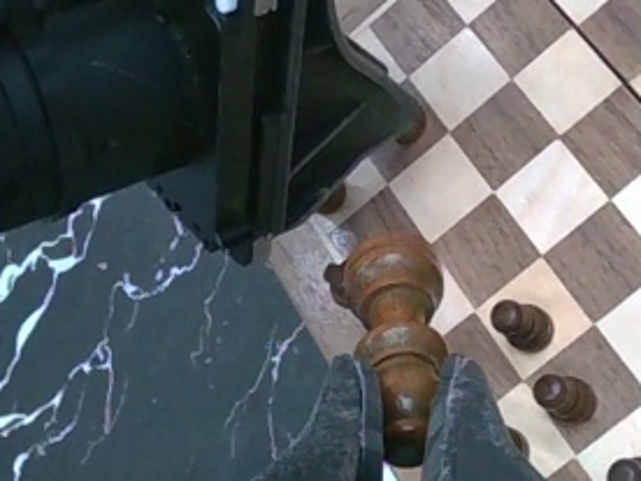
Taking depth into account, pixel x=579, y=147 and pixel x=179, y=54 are 149 millimeters apart.
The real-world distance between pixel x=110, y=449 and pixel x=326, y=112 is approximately 196 millimeters.
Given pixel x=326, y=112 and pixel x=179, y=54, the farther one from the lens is pixel x=326, y=112.
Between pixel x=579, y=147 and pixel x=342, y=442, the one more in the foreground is pixel x=342, y=442.
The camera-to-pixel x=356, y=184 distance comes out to 382 millimeters.
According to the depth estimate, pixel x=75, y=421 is 450 millimeters from the camera.
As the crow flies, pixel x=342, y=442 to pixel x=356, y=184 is 278 millimeters.
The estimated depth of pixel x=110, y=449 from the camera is 436 millimeters.
